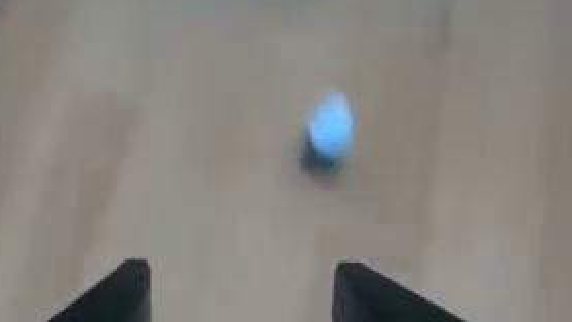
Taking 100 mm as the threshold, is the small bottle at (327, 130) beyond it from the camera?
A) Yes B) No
A
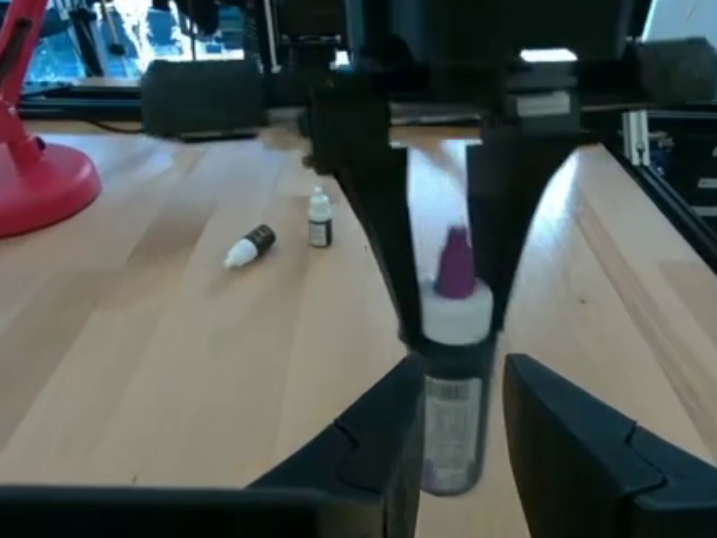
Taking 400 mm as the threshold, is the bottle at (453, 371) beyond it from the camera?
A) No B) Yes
A
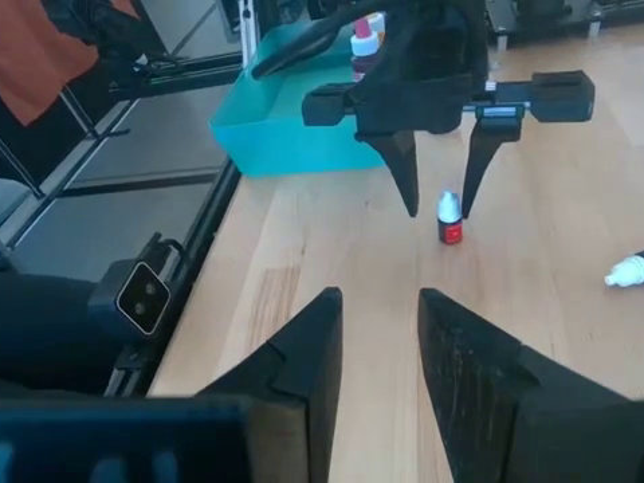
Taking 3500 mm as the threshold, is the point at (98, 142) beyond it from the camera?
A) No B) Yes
A
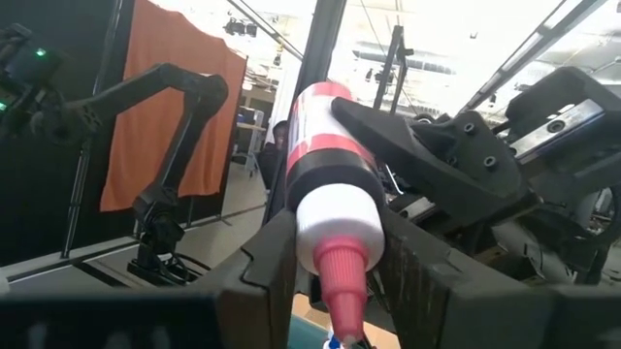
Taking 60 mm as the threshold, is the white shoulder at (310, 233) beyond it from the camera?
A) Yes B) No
A
